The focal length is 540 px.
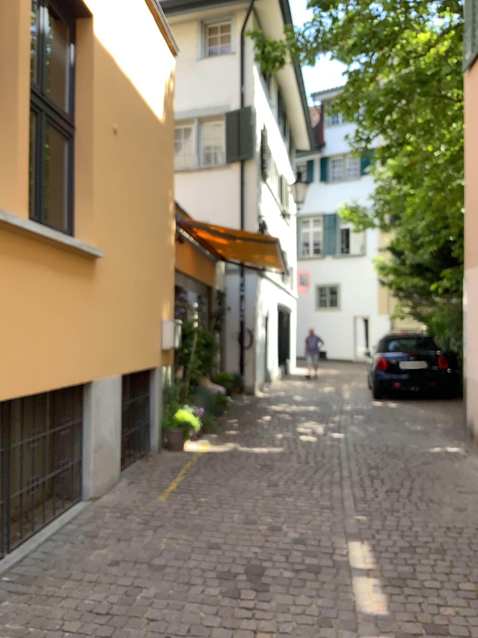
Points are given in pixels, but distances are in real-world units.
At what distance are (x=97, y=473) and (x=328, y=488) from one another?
6.73ft

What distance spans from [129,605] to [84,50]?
4191 mm

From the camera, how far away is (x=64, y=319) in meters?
3.94

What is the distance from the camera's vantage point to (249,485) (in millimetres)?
4895

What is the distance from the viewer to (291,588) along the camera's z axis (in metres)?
3.00

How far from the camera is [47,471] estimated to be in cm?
394

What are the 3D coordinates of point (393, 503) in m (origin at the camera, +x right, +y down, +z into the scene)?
(1.27, 1.54, 4.43)

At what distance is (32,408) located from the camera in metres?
3.62

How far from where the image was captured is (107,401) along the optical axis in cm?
472

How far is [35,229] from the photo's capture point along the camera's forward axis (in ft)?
11.3

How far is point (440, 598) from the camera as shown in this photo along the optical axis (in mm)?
2914

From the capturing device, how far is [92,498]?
4434 millimetres

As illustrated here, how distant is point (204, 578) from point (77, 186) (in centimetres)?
315

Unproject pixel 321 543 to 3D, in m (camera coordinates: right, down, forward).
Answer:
(0.55, 1.52, 3.61)

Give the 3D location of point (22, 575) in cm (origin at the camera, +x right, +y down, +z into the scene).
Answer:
(-125, 148, 308)

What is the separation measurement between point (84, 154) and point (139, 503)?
2.93 m
